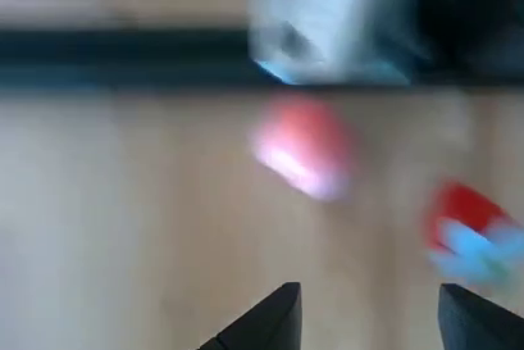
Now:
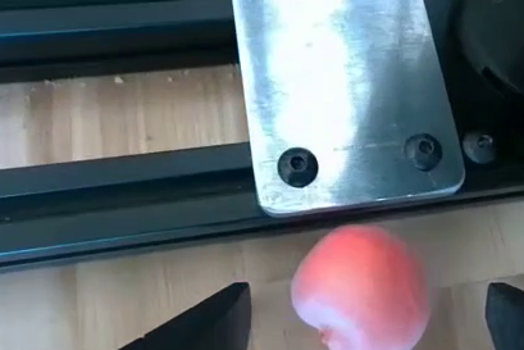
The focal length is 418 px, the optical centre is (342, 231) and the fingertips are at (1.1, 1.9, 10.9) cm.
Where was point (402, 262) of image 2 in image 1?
[353, 133]
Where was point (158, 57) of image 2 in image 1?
out of view
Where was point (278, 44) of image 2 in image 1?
out of view
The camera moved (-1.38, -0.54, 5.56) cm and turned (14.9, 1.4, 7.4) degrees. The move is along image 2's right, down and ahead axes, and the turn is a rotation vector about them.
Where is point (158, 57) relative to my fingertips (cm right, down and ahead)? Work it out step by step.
In image 1: out of view, so can't triangulate
Estimated depth ≈ 12.2 cm
Right of the camera = (x − centre x) × depth ÷ focal length = (158 − 342) × 12.2 ÷ 418 = -5.4 cm
Down from the camera = (y − centre y) × depth ÷ focal length = (57 − 231) × 12.2 ÷ 418 = -5.1 cm
From the fingertips = (right, down, depth) − fingertips = (-5.4, -5.1, 12.2) − (1.1, 1.9, 10.9) = (-6.5, -7.0, 1.3) cm
Between the fingers? no
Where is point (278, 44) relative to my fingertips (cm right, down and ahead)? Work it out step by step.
In image 1: out of view, so can't triangulate
Estimated depth ≈ 10.4 cm
Right of the camera = (x − centre x) × depth ÷ focal length = (278 − 342) × 10.4 ÷ 418 = -1.6 cm
Down from the camera = (y − centre y) × depth ÷ focal length = (44 − 231) × 10.4 ÷ 418 = -4.7 cm
From the fingertips = (right, down, depth) − fingertips = (-1.6, -4.7, 10.4) − (1.1, 1.9, 10.9) = (-2.7, -6.6, -0.5) cm
Between the fingers? no
